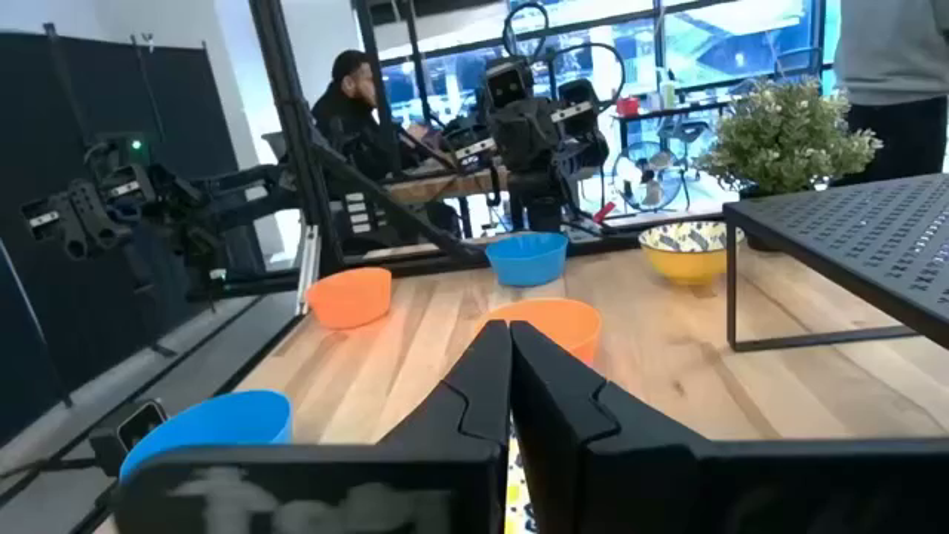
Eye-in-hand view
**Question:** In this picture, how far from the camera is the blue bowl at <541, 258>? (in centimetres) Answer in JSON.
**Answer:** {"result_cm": 64.2}

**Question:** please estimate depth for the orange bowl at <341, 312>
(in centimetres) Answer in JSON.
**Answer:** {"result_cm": 61.8}

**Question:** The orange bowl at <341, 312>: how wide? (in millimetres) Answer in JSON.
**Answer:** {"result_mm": 105}

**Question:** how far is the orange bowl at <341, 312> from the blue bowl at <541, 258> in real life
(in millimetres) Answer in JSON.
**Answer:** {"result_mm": 269}

